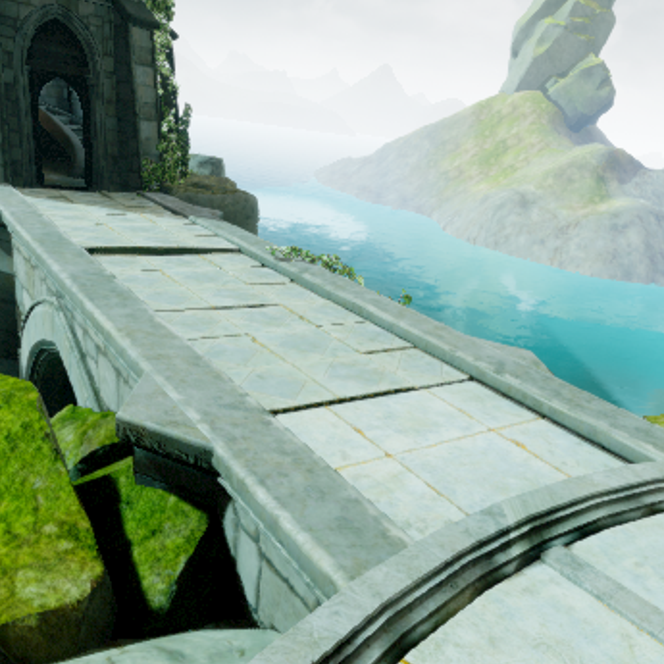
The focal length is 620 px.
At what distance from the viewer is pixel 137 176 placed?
53.7 feet

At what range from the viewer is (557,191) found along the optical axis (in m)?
49.5

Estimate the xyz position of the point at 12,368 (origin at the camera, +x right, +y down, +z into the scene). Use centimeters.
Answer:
(-670, 84, 1317)

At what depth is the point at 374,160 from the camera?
74.8 m

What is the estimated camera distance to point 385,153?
242 ft

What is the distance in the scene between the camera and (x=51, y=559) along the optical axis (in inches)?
163

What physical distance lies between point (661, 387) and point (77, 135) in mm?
32849

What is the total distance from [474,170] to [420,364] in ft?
192

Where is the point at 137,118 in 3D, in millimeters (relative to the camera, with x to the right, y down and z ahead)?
(-4691, -5063, 15917)

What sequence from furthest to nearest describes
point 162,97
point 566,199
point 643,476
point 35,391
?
1. point 566,199
2. point 162,97
3. point 35,391
4. point 643,476

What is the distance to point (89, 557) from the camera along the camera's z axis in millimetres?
4279

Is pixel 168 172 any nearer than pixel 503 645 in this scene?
No

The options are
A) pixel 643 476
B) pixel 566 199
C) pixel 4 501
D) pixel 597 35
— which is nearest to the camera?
pixel 4 501

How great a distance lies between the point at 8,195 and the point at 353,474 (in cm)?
1143

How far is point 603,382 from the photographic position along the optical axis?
36.0 metres

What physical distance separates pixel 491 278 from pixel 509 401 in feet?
131

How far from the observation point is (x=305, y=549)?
3.57 m

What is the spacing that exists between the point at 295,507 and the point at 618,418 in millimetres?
3725

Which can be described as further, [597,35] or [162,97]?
[597,35]

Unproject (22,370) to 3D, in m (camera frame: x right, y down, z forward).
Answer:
(-6.06, 0.82, 12.28)

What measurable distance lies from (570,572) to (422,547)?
1.03m

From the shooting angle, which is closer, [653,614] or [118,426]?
[653,614]

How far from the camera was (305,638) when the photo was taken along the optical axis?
2.83 meters
